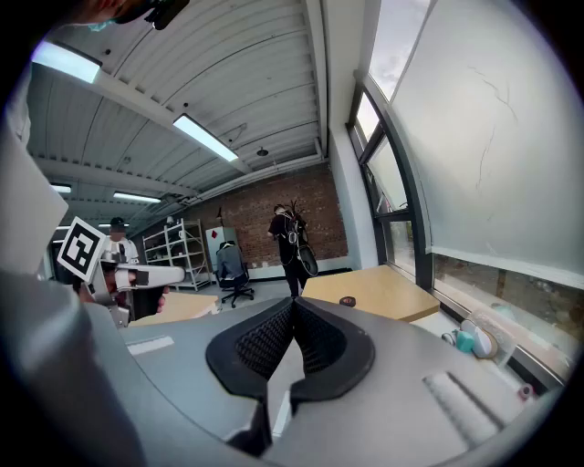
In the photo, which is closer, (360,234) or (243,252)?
(360,234)

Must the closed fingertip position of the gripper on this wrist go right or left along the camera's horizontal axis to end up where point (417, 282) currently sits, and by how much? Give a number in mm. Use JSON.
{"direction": "right", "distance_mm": 1049}

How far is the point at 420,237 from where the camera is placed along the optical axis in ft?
2.704

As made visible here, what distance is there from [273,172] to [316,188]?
1.059 meters

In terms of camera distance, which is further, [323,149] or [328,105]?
[323,149]

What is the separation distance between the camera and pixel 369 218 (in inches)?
70.11

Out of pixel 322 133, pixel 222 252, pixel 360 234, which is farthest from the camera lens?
pixel 222 252

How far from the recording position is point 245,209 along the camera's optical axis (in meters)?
3.439

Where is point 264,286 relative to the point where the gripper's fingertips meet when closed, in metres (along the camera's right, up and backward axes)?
(-0.653, -1.242, -2.895)

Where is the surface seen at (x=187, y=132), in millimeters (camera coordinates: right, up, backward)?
(-1317, 1227, -1249)

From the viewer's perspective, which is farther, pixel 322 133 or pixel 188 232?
pixel 188 232

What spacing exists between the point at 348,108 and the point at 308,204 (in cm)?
202.4

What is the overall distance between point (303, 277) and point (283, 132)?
2557 millimetres

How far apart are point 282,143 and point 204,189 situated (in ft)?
9.272

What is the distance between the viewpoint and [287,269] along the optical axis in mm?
1971

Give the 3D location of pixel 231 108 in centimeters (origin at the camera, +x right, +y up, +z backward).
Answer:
(-84.2, 166.8, -142.3)

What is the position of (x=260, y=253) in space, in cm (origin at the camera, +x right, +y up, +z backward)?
(-81.7, -56.8, -340.1)

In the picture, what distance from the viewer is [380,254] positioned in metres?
1.740

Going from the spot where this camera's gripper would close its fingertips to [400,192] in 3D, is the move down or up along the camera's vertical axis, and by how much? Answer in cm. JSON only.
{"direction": "up", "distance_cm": 45.2}

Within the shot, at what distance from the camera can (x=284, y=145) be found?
8.721 ft

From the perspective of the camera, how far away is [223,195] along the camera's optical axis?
3579 mm

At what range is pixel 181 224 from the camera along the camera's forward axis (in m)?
3.168

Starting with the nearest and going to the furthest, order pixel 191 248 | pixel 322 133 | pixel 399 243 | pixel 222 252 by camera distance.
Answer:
1. pixel 399 243
2. pixel 322 133
3. pixel 222 252
4. pixel 191 248

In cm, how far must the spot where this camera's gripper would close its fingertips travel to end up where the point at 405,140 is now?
137.7

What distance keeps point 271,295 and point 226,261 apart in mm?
1111

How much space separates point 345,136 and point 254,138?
1.594 meters

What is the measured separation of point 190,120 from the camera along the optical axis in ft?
3.630
